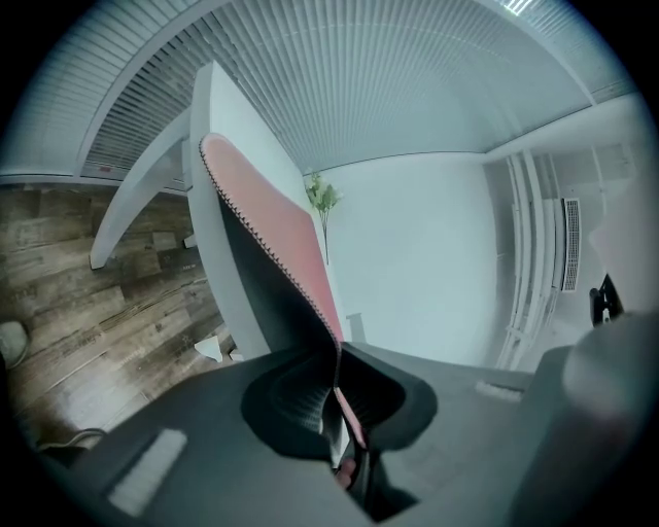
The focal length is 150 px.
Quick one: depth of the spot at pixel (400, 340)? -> Roughly 48 inches from the viewpoint.
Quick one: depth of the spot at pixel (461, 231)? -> Roughly 42 inches from the viewpoint.
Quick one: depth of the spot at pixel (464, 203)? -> Roughly 40 inches from the viewpoint.
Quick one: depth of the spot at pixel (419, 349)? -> Roughly 49 inches from the viewpoint.
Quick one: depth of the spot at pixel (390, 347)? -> Roughly 49 inches from the viewpoint.
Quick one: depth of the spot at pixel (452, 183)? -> Roughly 38 inches from the viewpoint.
